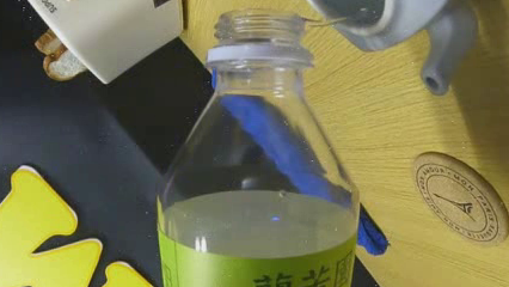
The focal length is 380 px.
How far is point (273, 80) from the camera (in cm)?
10.3
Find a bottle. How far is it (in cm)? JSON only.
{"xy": [258, 194], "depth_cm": 9.5}
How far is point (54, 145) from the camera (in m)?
0.525
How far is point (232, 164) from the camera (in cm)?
9.8
